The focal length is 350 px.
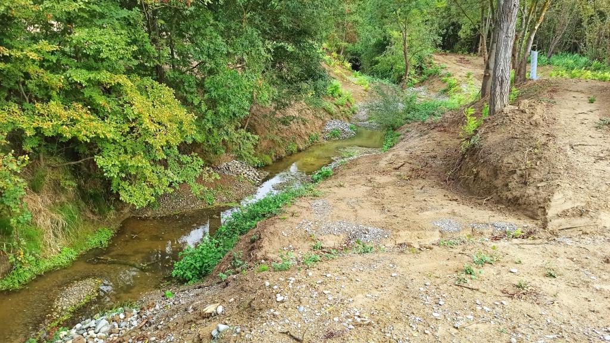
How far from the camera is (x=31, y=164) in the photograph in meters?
8.19

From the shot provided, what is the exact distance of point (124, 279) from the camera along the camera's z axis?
7.70 meters

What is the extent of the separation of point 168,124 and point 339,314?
600cm

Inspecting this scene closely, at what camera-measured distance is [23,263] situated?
735 centimetres

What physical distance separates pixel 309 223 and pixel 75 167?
6546mm

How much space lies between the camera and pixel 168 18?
32.2ft

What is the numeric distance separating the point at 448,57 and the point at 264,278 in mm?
40347

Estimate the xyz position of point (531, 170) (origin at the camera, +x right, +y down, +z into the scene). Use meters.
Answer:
(5.37, -0.04, 8.20)

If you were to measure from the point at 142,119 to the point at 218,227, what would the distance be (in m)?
3.92

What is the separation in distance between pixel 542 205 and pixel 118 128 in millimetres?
9544

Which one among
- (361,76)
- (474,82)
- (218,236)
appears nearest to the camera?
(218,236)

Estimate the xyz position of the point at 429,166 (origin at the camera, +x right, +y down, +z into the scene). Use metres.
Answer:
(4.07, -0.17, 11.34)

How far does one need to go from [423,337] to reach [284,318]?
5.97 feet

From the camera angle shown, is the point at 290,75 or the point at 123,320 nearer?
the point at 123,320

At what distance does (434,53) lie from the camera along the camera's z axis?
41312 mm

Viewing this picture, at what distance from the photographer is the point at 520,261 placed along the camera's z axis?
5.65m

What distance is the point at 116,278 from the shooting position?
7.73 meters

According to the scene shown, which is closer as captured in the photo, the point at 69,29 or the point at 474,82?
the point at 69,29

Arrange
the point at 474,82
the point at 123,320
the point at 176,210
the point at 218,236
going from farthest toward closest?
the point at 474,82
the point at 176,210
the point at 218,236
the point at 123,320

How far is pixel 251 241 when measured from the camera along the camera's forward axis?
7445mm

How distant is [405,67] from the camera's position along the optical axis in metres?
29.5

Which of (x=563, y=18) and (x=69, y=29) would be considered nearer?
(x=69, y=29)

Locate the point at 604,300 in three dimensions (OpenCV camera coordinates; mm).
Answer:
(3989, 1715, 4598)
